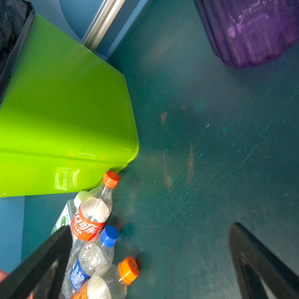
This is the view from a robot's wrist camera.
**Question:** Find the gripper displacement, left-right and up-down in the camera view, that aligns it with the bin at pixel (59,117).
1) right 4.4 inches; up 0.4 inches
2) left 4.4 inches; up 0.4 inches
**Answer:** 2) left 4.4 inches; up 0.4 inches

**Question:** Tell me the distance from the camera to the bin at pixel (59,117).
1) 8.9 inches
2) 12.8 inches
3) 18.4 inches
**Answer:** 1) 8.9 inches

